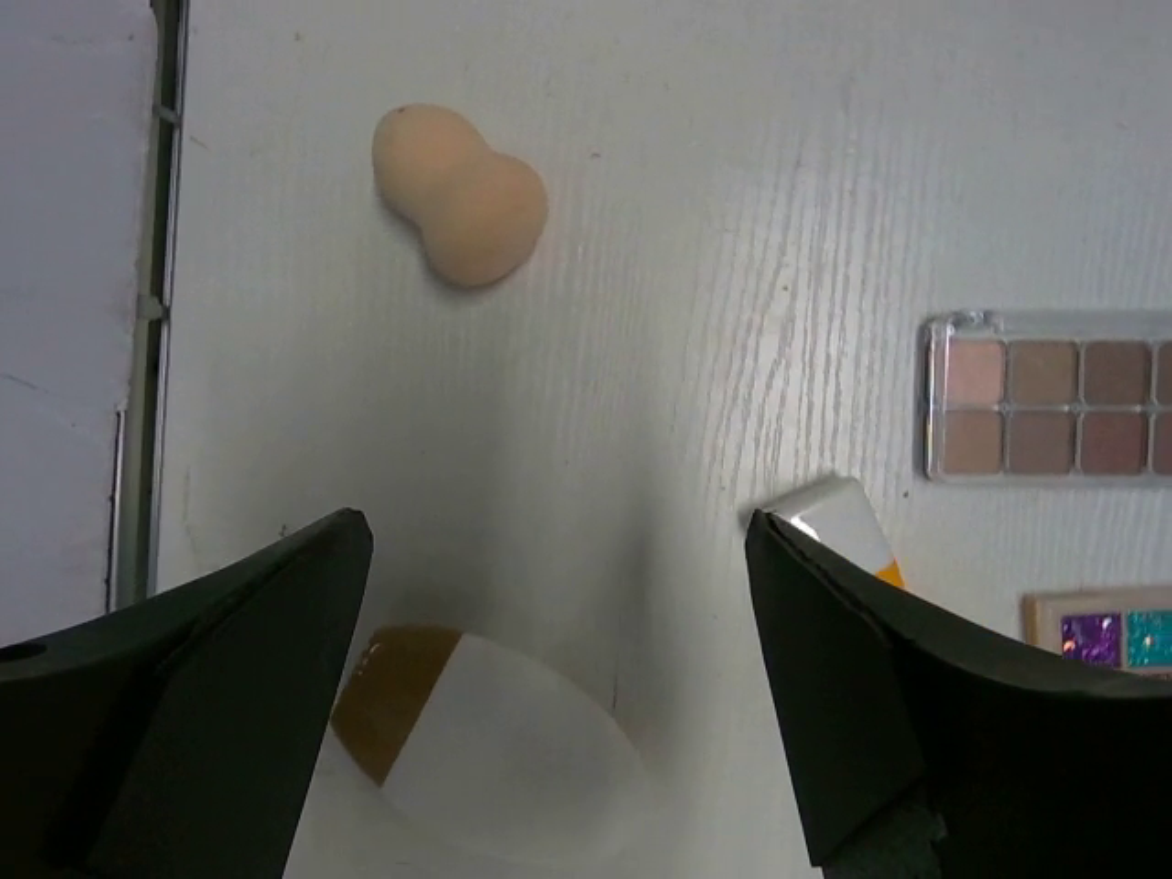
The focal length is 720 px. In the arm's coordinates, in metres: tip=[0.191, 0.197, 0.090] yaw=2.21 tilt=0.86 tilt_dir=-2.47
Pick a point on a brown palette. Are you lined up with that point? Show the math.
Brown palette: pixel (1035, 401)
Where the gripper would land, going straight down: (576, 496)
Error right in the picture ≈ 0.139 m
Error up in the picture ≈ 0.031 m
Picture right, in the arm's axes = (cos(yaw), sin(yaw)) = (cos(2.21), sin(2.21)) = (-0.597, 0.803)
Picture up, in the arm's axes = (-sin(yaw), cos(yaw)) = (-0.803, -0.597)
Move = error right * picture right + error up * picture up = 0.139 * (-0.597, 0.803) + 0.031 * (-0.803, -0.597) = (-0.108, 0.093) m
New position = tip + move = (0.191, 0.197) + (-0.108, 0.093) = (0.083, 0.290) m
Length of the move = sqrt((-0.108)^2 + 0.093^2) = 0.143 m
Lined up (within 0.02 m)? 0.143 >= 0.02, so no
